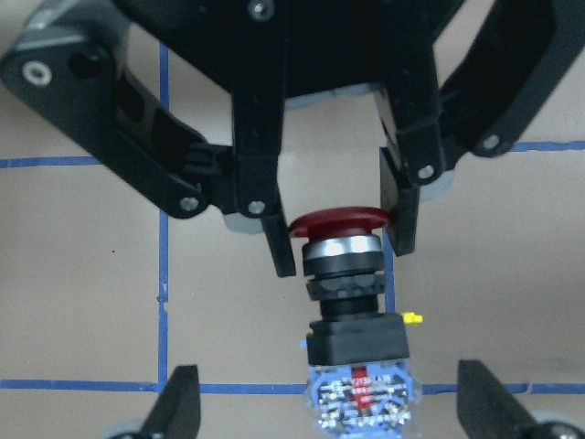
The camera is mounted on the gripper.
Seen from the camera, the spot at pixel (518, 176) lies at a depth of 17.2 inches.
Of the spot at pixel (106, 365) and the spot at pixel (320, 69), nearest the camera position is the spot at pixel (320, 69).
The straight-line distance between the spot at pixel (333, 199) and the spot at pixel (320, 69) is 13.9 inches.
The depth of the spot at pixel (5, 142) is 19.1 inches.
In camera coordinates, the spot at pixel (333, 199) has a depth of 17.7 inches.
